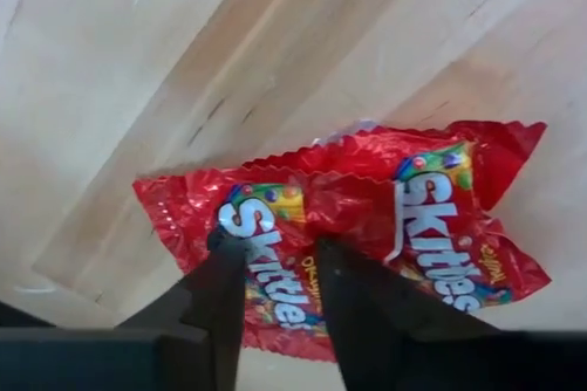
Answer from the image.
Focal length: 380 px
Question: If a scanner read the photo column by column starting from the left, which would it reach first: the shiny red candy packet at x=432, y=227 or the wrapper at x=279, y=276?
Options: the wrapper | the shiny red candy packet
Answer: the wrapper

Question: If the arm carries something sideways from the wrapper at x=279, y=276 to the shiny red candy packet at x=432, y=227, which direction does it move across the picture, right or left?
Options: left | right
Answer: right

